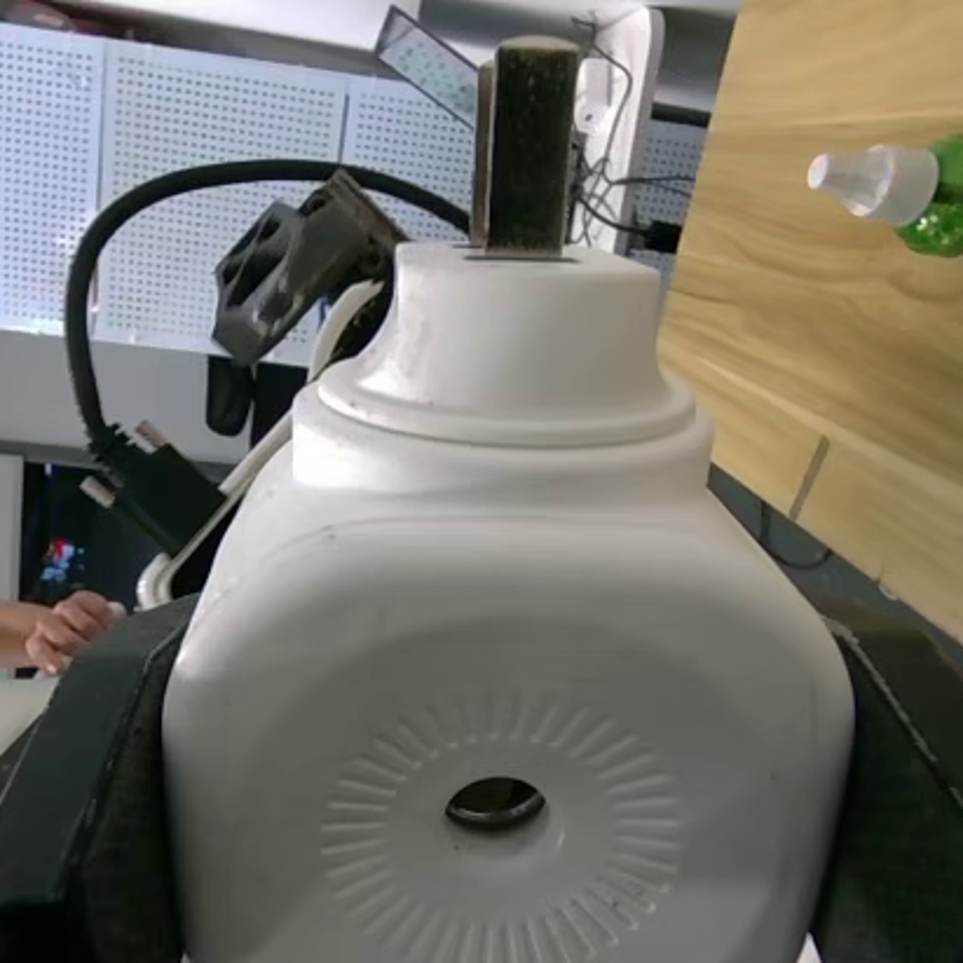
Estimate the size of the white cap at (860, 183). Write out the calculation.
Actual size: about 4.6 cm
Endpoints: (808, 180), (935, 189)
Apparent size = sqrt((935 - 808)^2 + (189 - 180)^2) = 127 px
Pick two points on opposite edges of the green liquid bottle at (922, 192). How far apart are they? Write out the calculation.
Actual size: about 3.8 cm
Endpoints: (914, 248), (930, 146)
Apparent size = sqrt((930 - 914)^2 + (248 - 146)^2) = 103 px
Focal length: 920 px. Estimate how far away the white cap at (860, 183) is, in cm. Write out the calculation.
Distance = focal length * actual size / apparent size = 920 * 4.6 / 127 = 33.3 cm
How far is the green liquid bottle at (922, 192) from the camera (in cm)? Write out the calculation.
Distance = focal length * actual size / apparent size = 920 * 3.8 / 103 = 33.9 cm
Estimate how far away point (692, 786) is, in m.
0.072
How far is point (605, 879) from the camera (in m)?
0.077
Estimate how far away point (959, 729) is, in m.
0.065
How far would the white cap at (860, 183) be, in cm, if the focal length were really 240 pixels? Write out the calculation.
Distance = focal length * actual size / apparent size = 240 * 4.6 / 127 = 8.7 cm
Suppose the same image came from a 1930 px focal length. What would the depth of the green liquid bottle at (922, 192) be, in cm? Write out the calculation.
Distance = focal length * actual size / apparent size = 1930 * 3.8 / 103 = 71.2 cm
